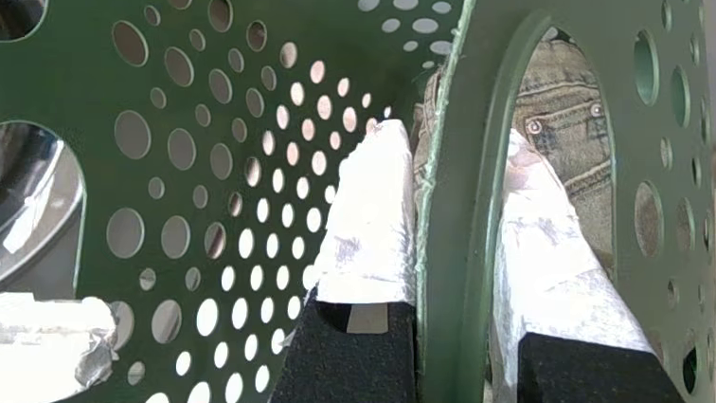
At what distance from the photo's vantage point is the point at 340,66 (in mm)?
328

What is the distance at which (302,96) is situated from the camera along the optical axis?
12.48 inches

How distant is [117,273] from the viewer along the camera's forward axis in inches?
9.24

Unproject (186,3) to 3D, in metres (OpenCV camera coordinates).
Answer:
(-0.072, -0.083, 0.254)

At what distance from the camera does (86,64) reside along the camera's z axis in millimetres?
219

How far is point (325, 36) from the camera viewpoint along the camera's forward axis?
31.0 centimetres

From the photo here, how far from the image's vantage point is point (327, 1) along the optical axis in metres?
0.296

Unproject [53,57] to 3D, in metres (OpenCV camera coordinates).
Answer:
(-0.103, -0.049, 0.209)

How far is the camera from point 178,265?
253mm

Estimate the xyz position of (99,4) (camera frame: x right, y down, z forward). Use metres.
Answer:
(-0.094, -0.072, 0.222)

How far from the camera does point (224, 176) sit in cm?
27.6

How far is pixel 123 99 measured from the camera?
232 millimetres
